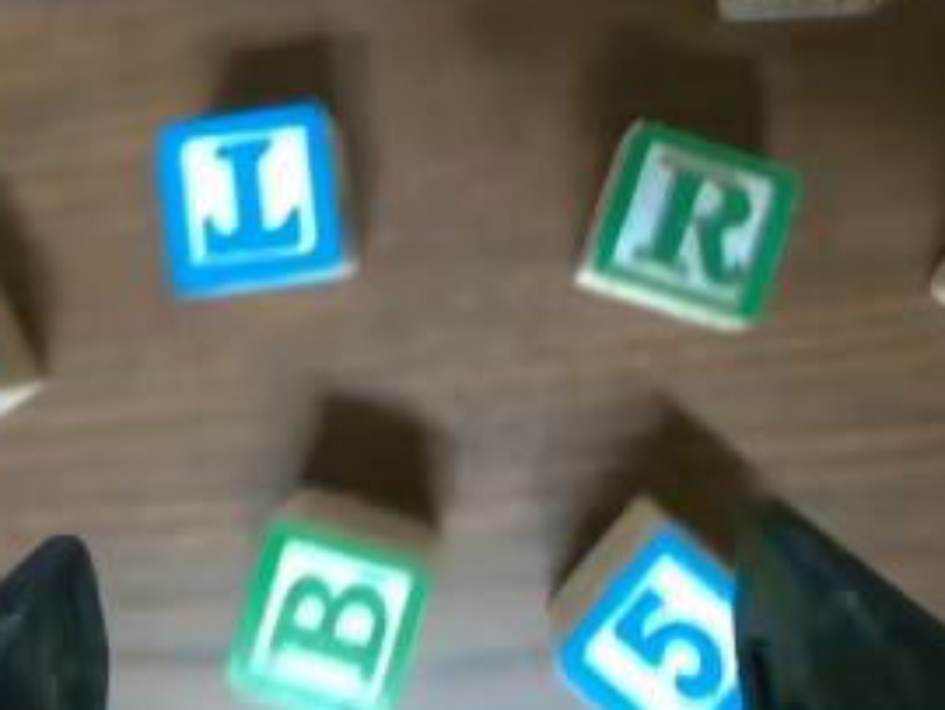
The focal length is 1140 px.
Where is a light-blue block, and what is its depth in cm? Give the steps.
Position in the image: (246, 162)
Edge pixels: (161, 212), (338, 190)
Apparent size = sqrt((338 - 161)^2 + (212 - 190)^2) = 178 px
True size: about 3.2 cm
Distance = focal length * true size / apparent size = 1140 * 3.2 / 178 = 20.5 cm
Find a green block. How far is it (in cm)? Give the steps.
Position in the image: (698, 201)
Edge pixels: (604, 201), (777, 256)
Apparent size = sqrt((777 - 604)^2 + (256 - 201)^2) = 182 px
True size: about 3.1 cm
Distance = focal length * true size / apparent size = 1140 * 3.1 / 182 = 19.4 cm
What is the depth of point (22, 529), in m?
0.232
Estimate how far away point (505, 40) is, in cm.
23.0
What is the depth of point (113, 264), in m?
0.233
